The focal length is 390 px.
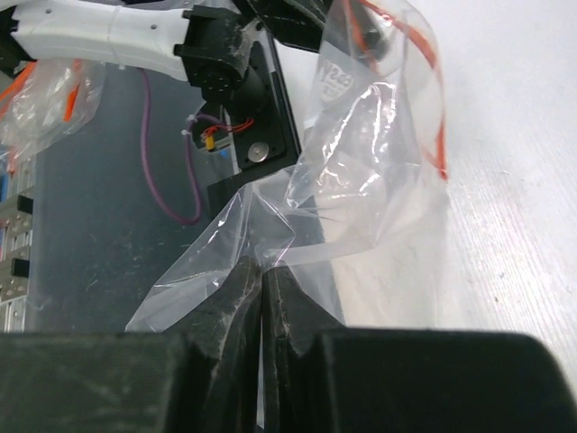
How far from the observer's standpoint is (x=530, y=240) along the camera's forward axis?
1.219 ft

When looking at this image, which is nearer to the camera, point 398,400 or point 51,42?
point 398,400

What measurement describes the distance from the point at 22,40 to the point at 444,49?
18.86 inches

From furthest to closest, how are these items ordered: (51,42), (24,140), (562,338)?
(24,140), (51,42), (562,338)

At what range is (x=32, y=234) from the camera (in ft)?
2.178

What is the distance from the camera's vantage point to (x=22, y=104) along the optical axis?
64.1 centimetres

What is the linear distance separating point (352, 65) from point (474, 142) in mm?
245

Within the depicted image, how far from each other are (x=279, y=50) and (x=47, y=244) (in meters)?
0.497

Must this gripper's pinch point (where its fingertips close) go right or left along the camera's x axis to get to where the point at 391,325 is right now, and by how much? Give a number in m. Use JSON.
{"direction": "right", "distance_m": 0.114}

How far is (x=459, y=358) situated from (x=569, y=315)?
39.2 centimetres

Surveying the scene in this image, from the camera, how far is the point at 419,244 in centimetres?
41.0

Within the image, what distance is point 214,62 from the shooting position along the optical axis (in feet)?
1.360

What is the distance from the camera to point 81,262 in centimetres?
59.4

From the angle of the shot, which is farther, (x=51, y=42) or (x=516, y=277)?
(x=51, y=42)

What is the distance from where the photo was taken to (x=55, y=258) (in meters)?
0.621

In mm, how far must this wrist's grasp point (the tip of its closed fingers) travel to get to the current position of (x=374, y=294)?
289

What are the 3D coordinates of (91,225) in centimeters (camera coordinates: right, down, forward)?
(-31.8, 1.5, 60.9)

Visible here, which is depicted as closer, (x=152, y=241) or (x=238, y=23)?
(x=238, y=23)

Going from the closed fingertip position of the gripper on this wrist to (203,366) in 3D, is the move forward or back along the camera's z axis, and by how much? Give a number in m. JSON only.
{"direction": "back", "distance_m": 0.106}

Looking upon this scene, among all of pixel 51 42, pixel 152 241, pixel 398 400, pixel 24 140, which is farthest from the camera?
pixel 24 140

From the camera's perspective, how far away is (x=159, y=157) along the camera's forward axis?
0.595 meters

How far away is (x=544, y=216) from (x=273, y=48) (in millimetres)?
404

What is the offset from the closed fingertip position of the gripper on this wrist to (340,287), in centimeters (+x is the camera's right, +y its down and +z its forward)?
(6.6, 6.0, 28.0)

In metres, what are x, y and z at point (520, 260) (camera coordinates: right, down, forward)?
(0.215, 0.041, 0.370)

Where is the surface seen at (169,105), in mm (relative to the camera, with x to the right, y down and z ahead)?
(-194, -179, 620)

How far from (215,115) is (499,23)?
0.372 m

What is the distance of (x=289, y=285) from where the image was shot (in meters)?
0.110
